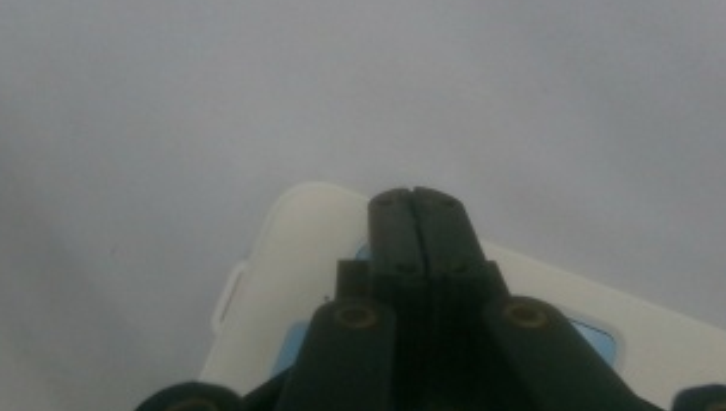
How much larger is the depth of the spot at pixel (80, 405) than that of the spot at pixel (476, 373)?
68 millimeters
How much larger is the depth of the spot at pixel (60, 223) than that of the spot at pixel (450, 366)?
73 millimeters
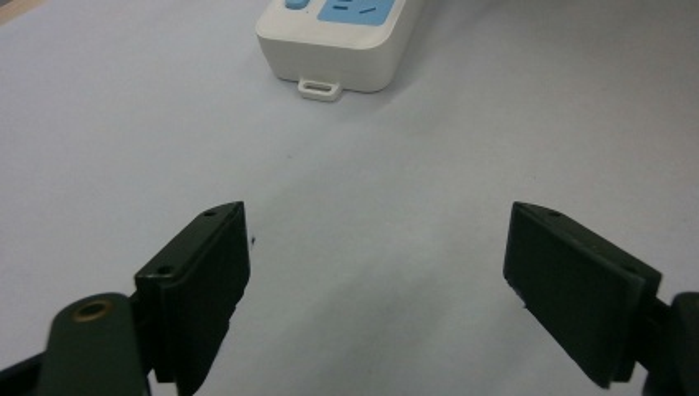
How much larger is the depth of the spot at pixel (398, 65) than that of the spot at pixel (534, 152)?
29 millimeters
